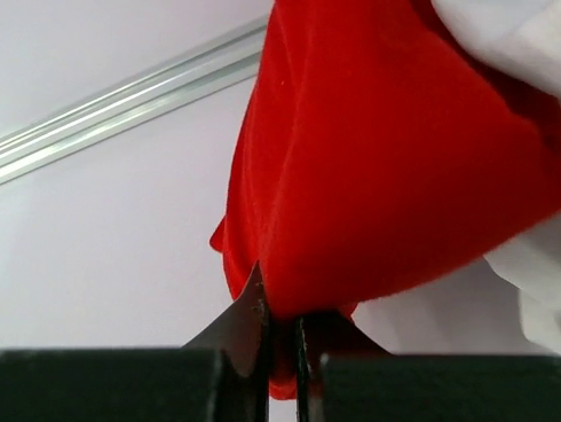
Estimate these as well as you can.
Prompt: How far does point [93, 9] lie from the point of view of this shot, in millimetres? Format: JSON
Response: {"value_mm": 363}

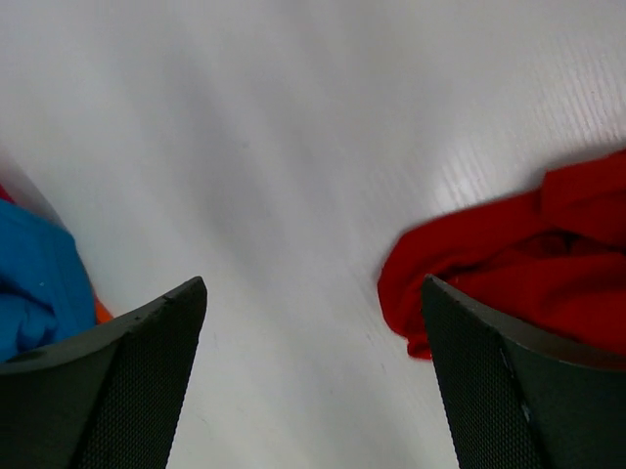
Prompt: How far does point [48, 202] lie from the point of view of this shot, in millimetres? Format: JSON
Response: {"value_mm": 277}

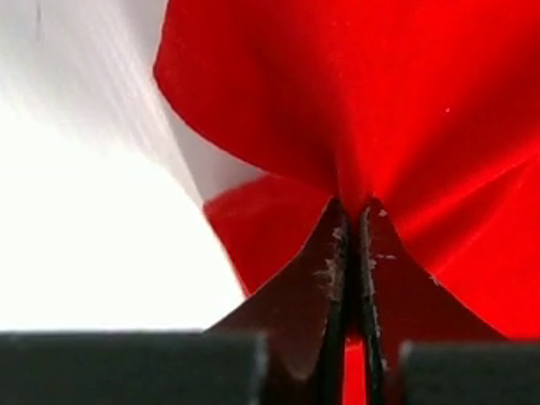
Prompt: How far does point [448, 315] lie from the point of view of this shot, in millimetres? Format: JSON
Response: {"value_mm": 86}

